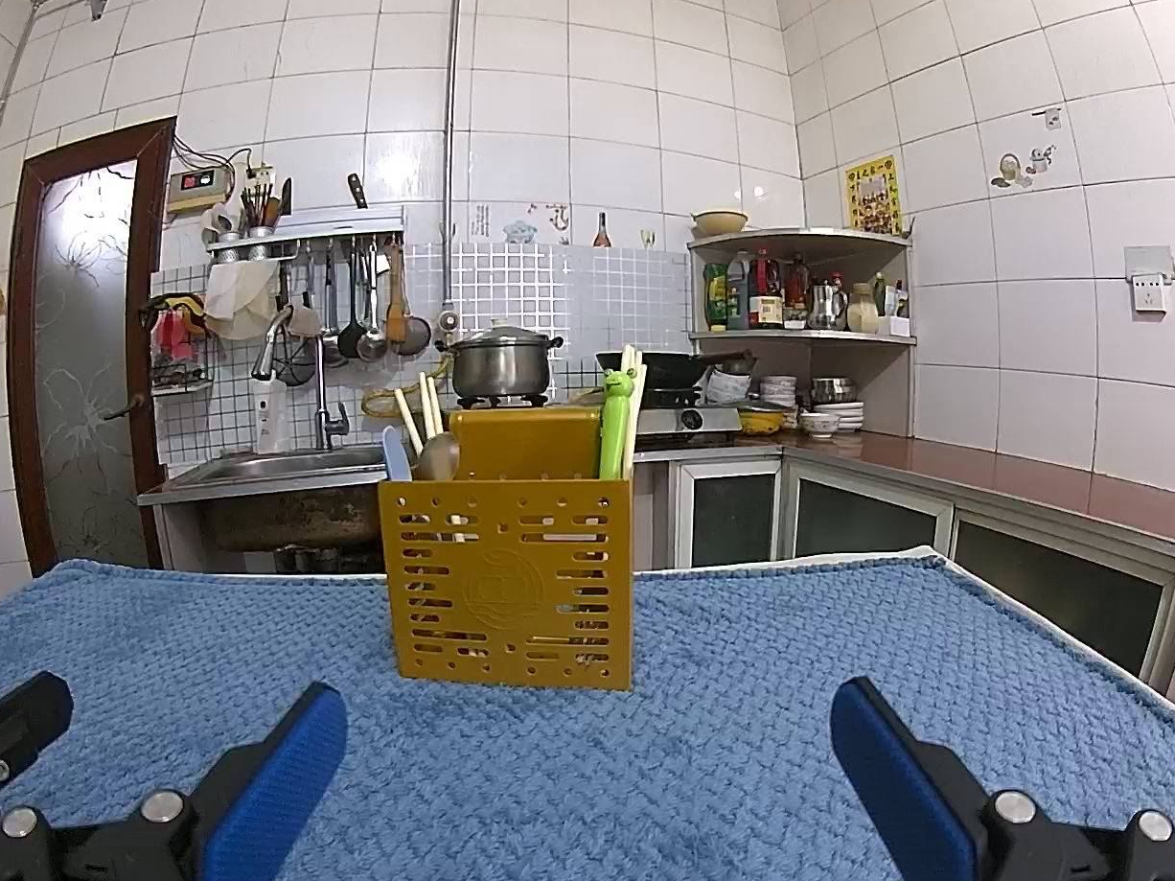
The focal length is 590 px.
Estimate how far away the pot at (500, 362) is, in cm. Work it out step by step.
Real size ≈ 23.5 cm
Edge pixels: (452, 366), (547, 357)
Size in pixels = √((547 - 452)² + (366 - 357)²) = 95 px
Depth = focal length · real size / size in pixels = 590 · 23.5 / 95 = 145.9 cm
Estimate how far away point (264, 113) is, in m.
1.331
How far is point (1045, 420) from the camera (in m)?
1.185
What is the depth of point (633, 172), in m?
1.752
